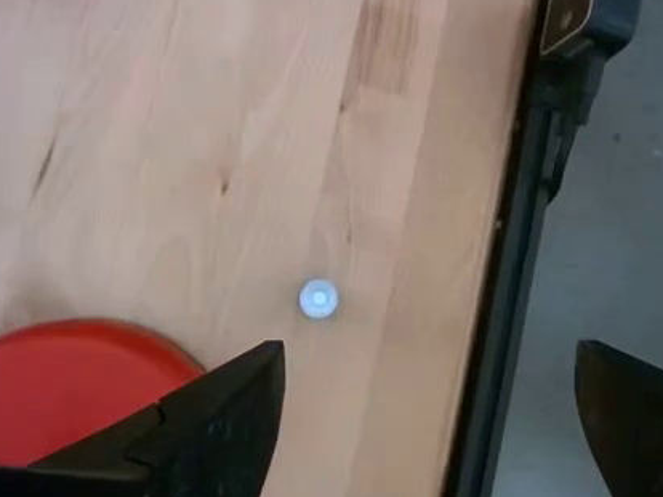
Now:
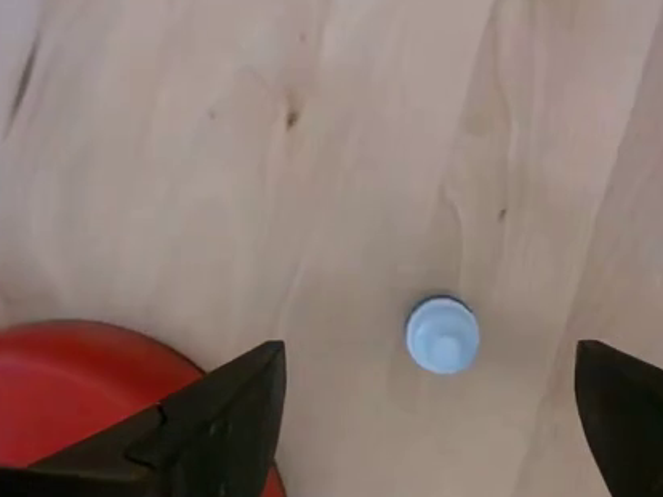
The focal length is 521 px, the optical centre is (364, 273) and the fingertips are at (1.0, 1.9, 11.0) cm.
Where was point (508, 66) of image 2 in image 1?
[346, 158]
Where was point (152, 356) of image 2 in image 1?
[142, 337]
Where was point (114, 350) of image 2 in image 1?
[115, 334]
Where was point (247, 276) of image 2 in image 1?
[200, 282]
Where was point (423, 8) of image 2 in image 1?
[298, 126]
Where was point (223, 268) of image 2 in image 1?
[184, 278]
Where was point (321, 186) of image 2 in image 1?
[243, 227]
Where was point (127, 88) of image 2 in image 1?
[117, 172]
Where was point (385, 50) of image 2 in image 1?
[277, 148]
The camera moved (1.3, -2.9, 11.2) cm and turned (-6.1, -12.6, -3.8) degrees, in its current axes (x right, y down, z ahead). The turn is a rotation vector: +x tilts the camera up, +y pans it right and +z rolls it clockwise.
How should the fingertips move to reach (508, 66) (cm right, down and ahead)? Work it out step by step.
Same point in image 1: (346, 158)
Lens distortion: small
Without the rotation = (346, 158) rotated by (6.1, 12.6, 3.8) degrees = (473, 98)
Shift in x = 473 - 508 = -35 px
Pixels from centre = 473 - 364 = 109 px
Depth = (focal length * move right - pixels from centre * move ahead) / shift = (521 * 1.3 - 109 * 11.2) / (-35) = (677.3 - 1220.8) / (-35) = -543.5 / (-35) = 15.5 cm
Right of the camera = (x - centre x) * depth / focal length = (508 - 364) * 15.5 / 521 = 4.3 cm
Down from the camera = (y - centre y) * depth / focal length = (66 - 273) * 15.5 / 521 = -6.2 cm
From the fingertips = (right, down, depth) - fingertips = (4.3, -6.2, 15.5) - (1.0, 1.9, 11.0) = (3.3, -8.1, 4.5) cm
Between the fingers? no
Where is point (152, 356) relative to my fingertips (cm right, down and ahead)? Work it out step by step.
Same point in image 1: (142, 337)
Lens distortion: small
Without the rotation = (142, 337) rotated by (6.1, 12.6, 3.8) degrees = (267, 269)
Shift in x = 267 - 152 = 115 px
Pixels from centre = 267 - 364 = -97 px
Depth = (focal length * move right - pixels from centre * move ahead) / shift = (521 * 1.3 - (-97) * 11.2) / 115 = (677.3 - (-1086.4)) / 115 = 1763.7 / 115 = 15.3 cm
Right of the camera = (x - centre x) * depth / focal length = (152 - 364) * 15.3 / 521 = -6.2 cm
Down from the camera = (y - centre y) * depth / focal length = (356 - 273) * 15.3 / 521 = 2.4 cm
From the fingertips = (right, down, depth) - fingertips = (-6.2, 2.4, 15.3) - (1.0, 1.9, 11.0) = (-7.2, 0.5, 4.3) cm
Between the fingers? no
